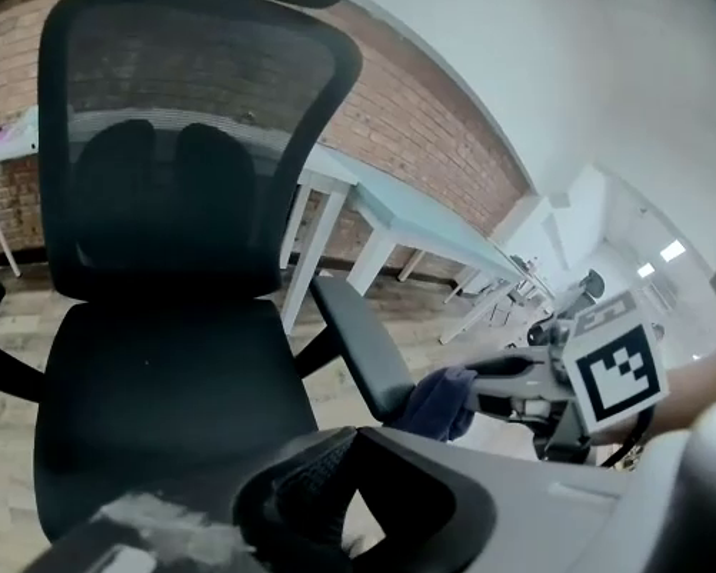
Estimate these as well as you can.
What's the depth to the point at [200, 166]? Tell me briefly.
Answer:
Estimated at 0.269 metres.
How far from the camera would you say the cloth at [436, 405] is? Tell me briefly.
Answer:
0.178 metres or so.
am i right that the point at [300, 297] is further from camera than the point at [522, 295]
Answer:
No
